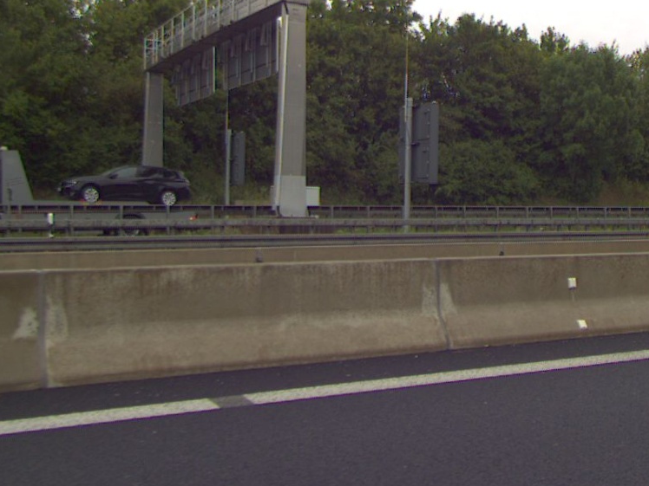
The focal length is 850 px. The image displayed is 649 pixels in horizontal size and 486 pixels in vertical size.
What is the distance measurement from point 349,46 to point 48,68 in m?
18.0

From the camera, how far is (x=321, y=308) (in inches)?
299

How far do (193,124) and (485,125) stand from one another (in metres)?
19.3

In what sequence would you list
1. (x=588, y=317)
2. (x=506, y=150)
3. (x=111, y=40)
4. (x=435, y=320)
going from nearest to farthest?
(x=435, y=320) < (x=588, y=317) < (x=111, y=40) < (x=506, y=150)

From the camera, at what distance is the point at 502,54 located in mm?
56942

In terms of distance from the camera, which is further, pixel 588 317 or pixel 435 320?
pixel 588 317

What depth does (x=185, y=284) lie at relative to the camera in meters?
7.00

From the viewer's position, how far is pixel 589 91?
52.9 m

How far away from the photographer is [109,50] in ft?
144

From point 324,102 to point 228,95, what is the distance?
5.41 metres

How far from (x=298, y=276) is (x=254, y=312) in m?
0.49

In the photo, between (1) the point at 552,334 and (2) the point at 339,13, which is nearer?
(1) the point at 552,334

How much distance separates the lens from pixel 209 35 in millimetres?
32682

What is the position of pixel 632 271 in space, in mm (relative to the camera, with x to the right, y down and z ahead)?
(3407, 308, 9225)

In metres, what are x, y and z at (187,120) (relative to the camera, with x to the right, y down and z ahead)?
(-7.18, -6.26, 45.75)

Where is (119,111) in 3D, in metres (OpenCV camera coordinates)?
(-10.09, -6.30, 42.96)

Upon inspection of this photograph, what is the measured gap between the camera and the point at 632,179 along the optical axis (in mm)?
60372

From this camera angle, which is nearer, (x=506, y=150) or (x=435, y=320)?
(x=435, y=320)

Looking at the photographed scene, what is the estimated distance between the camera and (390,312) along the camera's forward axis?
7.83 meters

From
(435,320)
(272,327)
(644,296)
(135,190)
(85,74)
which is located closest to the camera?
(272,327)

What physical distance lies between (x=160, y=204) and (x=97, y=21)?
2179 cm

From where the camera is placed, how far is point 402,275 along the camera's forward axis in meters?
7.88

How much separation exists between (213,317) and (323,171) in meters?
43.6
